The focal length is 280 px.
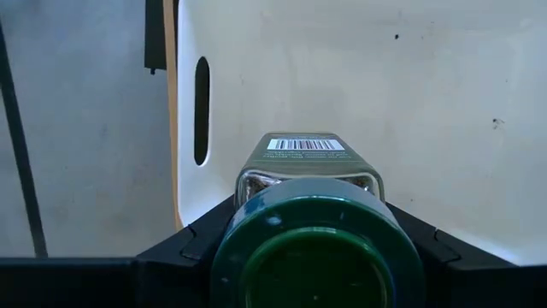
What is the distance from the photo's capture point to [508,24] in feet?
0.547

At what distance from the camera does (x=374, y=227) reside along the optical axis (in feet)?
0.191

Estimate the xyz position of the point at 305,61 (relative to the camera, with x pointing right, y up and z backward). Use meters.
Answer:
(0.020, 0.064, -0.186)

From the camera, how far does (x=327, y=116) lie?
0.626 feet

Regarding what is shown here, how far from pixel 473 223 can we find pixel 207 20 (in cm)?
23.3

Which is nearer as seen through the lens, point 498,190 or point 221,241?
point 221,241

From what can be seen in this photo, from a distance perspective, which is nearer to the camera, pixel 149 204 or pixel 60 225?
pixel 149 204

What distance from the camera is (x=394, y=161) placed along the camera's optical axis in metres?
0.191

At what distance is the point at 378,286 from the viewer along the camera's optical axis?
0.196 ft

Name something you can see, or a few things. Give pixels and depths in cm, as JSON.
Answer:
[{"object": "green-lidded jar", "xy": [305, 162], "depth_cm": 8.5}, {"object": "green lid", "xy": [316, 251], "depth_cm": 5.9}]

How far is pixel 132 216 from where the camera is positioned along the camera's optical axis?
101.6 cm

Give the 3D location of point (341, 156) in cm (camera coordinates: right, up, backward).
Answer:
(2.2, 0.0, -9.5)

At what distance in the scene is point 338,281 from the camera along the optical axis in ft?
0.197

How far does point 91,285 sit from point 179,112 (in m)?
0.102

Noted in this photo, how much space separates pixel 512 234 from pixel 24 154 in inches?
57.31

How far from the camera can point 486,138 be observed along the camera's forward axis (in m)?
0.180

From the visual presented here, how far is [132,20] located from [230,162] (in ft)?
2.817

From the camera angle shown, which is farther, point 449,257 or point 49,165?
point 49,165
